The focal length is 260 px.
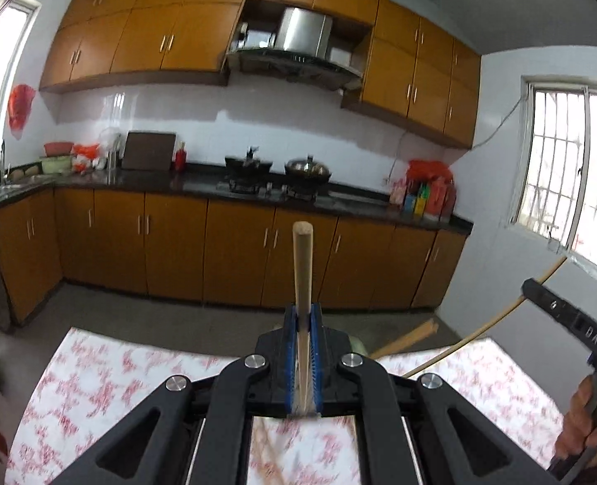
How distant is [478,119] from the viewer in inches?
62.80

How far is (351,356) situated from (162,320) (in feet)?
5.122

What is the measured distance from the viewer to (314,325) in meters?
0.102

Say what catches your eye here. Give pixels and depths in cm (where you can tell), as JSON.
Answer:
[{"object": "red-flowered white cloth", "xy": [110, 370], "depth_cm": 33.0}, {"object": "wooden chopstick", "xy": [303, 267]}]

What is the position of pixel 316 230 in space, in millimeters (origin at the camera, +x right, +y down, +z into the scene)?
(107, -73, 1490)

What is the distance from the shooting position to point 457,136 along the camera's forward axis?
164.5 cm

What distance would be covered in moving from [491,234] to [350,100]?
4.735ft

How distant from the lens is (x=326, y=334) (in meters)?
0.094

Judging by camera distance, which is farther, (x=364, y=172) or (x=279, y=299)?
(x=364, y=172)

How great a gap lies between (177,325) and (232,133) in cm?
134.8

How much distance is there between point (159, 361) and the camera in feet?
1.296

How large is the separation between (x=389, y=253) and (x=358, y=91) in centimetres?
112.0

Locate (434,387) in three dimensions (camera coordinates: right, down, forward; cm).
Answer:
(4.0, 4.3, 5.9)

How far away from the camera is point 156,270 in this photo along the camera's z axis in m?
1.382

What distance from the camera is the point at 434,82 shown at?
57.27 inches

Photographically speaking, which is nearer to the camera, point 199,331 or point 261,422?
point 261,422

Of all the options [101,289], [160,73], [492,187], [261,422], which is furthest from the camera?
[492,187]

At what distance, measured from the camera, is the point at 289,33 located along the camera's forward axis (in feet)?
4.089
